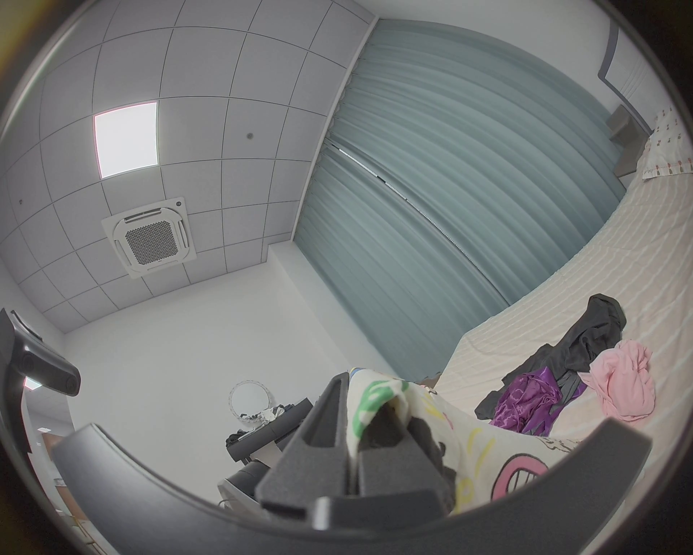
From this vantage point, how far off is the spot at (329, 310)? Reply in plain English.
Looks like 2.56m.

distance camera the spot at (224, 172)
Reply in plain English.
1.57m, roughly.

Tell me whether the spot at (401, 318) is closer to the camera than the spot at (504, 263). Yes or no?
No

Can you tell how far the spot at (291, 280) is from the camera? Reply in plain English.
Its depth is about 2.63m.

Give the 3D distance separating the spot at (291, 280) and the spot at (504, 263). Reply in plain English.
About 2.48m apart.

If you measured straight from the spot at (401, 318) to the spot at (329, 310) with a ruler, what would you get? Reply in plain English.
It's about 1.02m.

